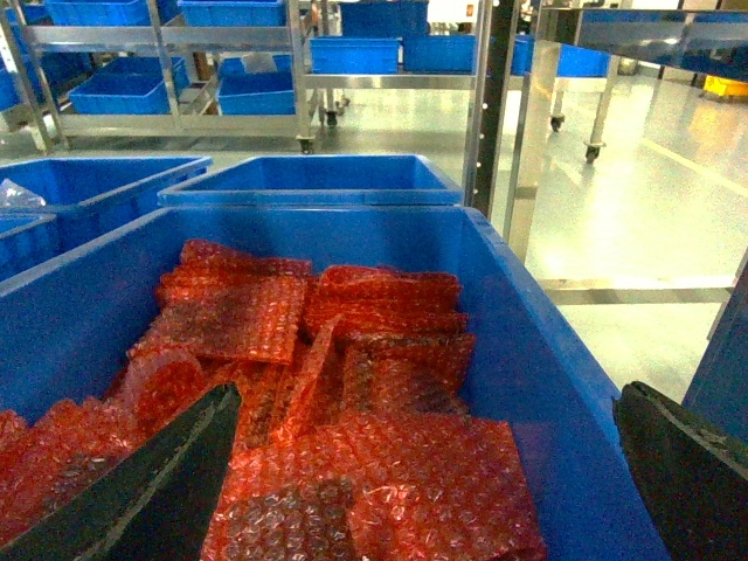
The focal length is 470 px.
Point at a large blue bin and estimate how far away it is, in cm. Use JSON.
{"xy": [265, 180], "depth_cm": 93.3}
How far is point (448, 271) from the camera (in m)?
0.522
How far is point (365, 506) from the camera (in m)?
0.222
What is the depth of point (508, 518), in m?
0.220
